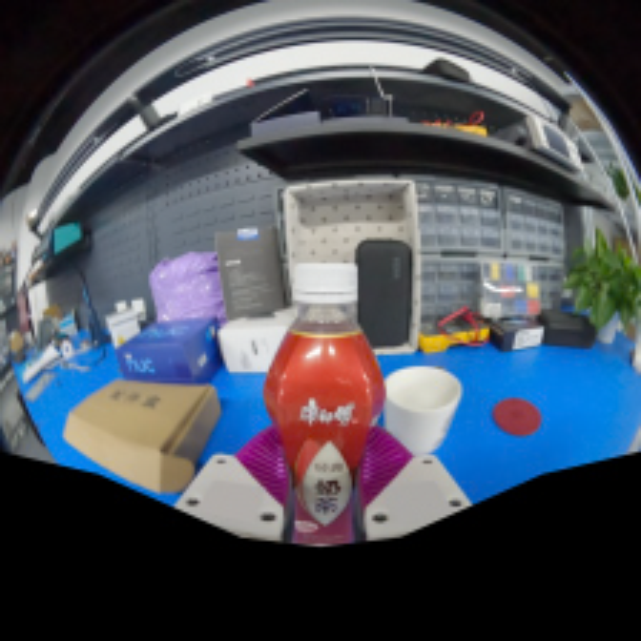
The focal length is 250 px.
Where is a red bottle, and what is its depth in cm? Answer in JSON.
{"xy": [324, 393], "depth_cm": 9.3}
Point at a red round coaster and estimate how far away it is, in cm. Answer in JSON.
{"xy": [516, 416], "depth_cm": 25.5}
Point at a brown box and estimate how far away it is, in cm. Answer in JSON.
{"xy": [150, 436], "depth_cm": 20.7}
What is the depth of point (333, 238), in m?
0.520
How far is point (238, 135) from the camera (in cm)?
60.9
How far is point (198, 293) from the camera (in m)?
0.529
